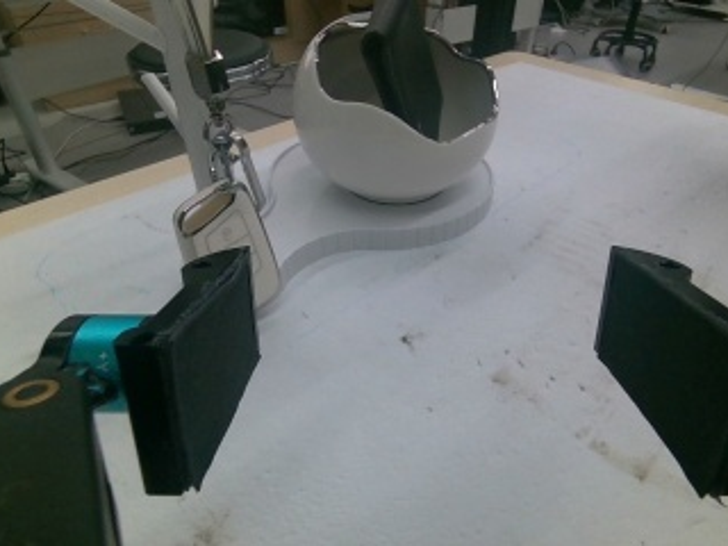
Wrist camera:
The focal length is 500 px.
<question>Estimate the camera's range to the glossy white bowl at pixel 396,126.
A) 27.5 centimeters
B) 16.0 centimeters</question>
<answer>A</answer>
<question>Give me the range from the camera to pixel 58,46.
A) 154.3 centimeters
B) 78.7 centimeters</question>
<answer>A</answer>
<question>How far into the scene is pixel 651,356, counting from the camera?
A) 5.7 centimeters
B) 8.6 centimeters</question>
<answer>B</answer>
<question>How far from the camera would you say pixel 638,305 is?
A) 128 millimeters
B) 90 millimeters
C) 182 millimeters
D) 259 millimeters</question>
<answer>B</answer>
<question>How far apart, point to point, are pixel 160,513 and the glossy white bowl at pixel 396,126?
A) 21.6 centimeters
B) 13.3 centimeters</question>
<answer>A</answer>
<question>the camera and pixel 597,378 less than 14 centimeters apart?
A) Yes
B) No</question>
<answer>B</answer>
